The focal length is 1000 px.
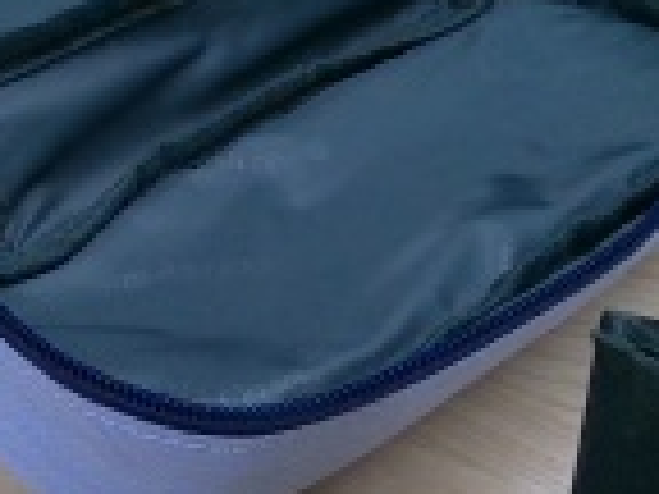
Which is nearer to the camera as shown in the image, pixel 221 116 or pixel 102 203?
pixel 102 203

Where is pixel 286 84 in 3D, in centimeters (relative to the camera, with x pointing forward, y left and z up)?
(27.1, 1.3, 4.3)

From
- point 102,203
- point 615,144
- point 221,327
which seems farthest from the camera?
point 615,144

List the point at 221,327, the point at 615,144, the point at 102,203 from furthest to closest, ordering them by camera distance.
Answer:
the point at 615,144 → the point at 102,203 → the point at 221,327

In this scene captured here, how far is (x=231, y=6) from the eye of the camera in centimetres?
26.0

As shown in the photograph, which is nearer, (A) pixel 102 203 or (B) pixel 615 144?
(A) pixel 102 203

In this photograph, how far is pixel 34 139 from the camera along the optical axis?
0.232 meters

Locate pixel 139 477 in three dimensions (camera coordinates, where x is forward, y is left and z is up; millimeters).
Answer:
(158, 31, -38)

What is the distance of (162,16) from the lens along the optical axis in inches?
9.89

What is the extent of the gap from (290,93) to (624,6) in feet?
0.326

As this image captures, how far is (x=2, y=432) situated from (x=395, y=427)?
0.233 ft

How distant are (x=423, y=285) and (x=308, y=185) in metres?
0.043

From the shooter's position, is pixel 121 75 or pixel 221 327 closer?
pixel 221 327

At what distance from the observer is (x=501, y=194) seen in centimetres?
24.8

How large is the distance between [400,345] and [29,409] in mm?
83

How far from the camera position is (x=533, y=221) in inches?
9.44

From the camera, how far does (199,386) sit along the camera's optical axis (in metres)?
0.198

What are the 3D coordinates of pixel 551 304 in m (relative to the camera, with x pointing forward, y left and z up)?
(0.182, -0.038, -0.010)

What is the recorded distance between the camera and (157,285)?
22.4 centimetres

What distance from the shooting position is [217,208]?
24.4 centimetres

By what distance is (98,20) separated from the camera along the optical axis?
24.0 centimetres

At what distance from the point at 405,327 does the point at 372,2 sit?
0.108m

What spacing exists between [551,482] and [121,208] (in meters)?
0.117
